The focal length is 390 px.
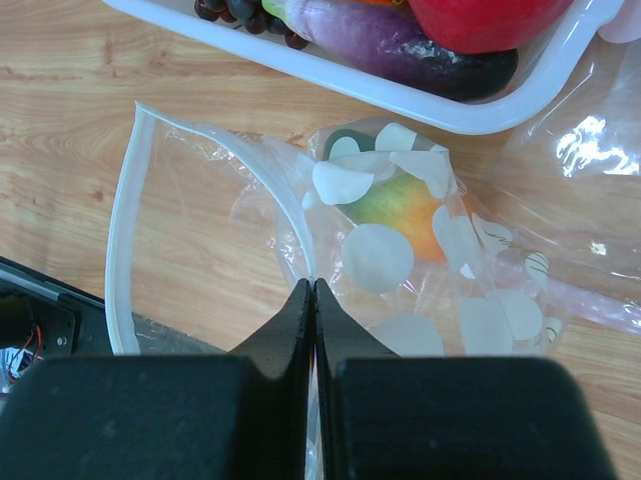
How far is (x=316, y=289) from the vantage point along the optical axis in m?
0.13

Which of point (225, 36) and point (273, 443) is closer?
point (273, 443)

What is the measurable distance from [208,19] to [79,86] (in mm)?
250

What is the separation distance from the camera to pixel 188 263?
1.275 feet

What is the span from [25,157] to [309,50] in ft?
1.45

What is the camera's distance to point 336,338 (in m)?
0.09

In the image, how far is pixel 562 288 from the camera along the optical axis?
24.3 cm

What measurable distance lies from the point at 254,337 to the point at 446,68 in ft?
0.63

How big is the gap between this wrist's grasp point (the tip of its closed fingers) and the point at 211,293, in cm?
24.9

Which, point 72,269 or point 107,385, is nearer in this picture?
point 107,385

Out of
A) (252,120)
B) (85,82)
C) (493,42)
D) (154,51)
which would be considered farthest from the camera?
(85,82)

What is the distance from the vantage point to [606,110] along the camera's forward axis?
0.24 m

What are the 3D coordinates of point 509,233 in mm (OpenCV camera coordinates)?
(130, -3, 259)

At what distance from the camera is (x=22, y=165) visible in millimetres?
523

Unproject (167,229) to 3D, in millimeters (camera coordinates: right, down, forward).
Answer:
(-154, -9, 402)

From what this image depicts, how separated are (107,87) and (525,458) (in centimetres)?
53.1

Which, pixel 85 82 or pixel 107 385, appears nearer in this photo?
pixel 107 385

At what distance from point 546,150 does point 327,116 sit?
0.17 m

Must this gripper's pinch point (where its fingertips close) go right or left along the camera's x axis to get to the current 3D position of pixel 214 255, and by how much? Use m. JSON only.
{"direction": "left", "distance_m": 0.097}

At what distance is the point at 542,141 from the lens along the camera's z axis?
253 mm

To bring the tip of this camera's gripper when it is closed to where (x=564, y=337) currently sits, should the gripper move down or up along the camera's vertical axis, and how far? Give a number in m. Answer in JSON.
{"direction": "down", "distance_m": 0.044}

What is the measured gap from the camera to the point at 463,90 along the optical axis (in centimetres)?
21.8

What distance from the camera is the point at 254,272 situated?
35.4 cm

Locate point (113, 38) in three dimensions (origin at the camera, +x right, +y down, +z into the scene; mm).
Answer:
(-236, -233, 446)

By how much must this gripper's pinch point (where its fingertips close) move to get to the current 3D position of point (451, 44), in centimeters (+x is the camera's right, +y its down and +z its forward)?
(6.4, -11.0, 2.9)

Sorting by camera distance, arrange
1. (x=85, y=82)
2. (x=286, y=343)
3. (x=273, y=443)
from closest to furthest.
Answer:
1. (x=273, y=443)
2. (x=286, y=343)
3. (x=85, y=82)
